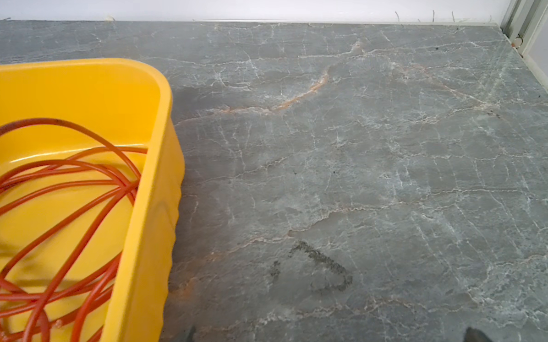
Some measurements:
Is the spot at pixel column 253, row 189 less than 60 centimetres out from the lens? Yes or no? Answer: Yes
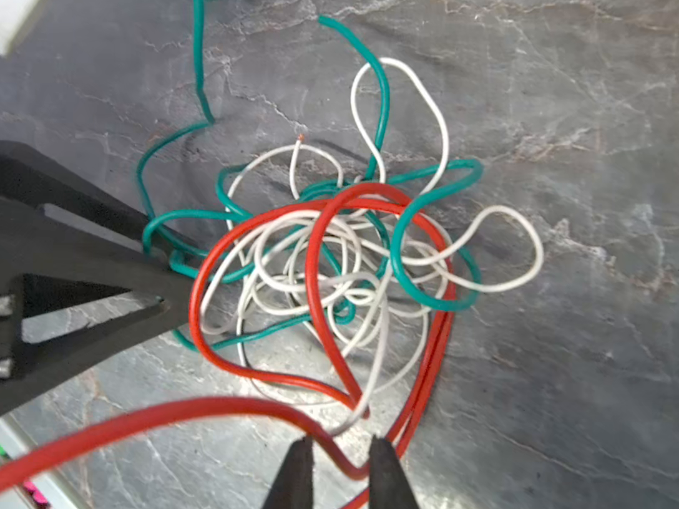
Is the spot at pixel column 551, row 432 less than 20 centimetres out from the lens? Yes or no? Answer: Yes
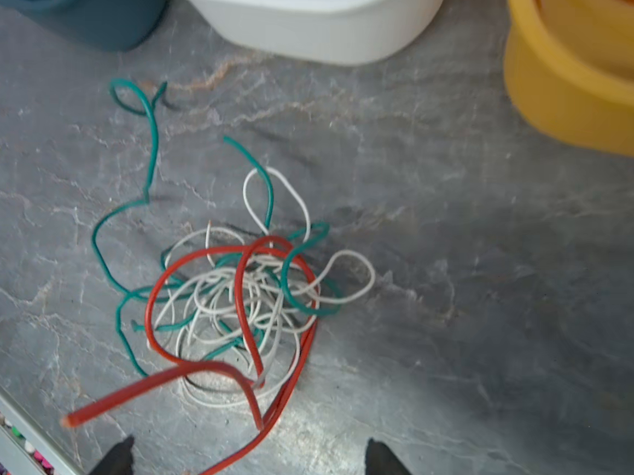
Is the spot at pixel column 166, row 56 less than 20 centimetres out from the lens? Yes or no? Answer: No
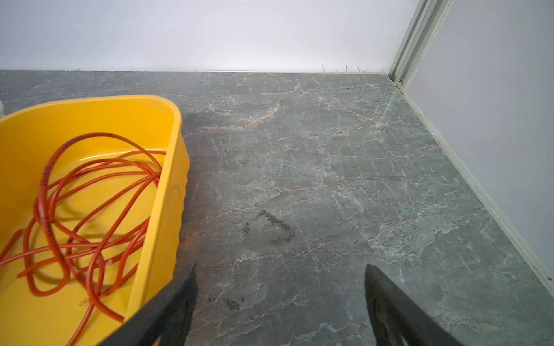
Is the spot at pixel column 307, row 142 less than 44 centimetres out from the lens? Yes or no? Answer: Yes
